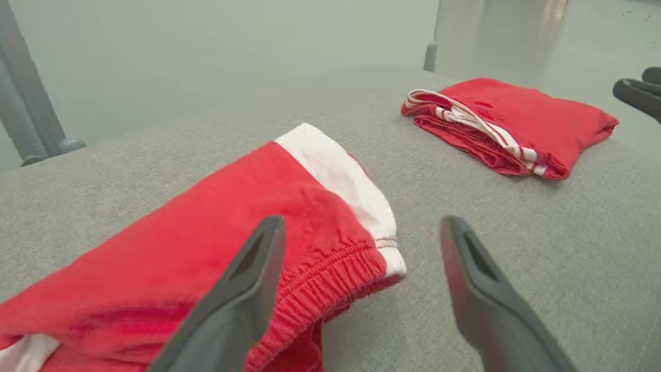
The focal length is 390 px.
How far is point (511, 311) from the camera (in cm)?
7.5
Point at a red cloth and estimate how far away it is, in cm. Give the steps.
Position in the image: (526, 130)
Edges: (406, 99), (581, 150)
Span in pixels = sqrt((581 - 406)^2 + (150 - 99)^2) = 182 px
Actual span ≈ 18.5 cm
Distance = focal length * actual span / span in pixels = 390 * 18.5 / 182 = 39.6 cm
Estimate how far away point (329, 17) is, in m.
0.879
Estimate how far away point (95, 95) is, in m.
0.639
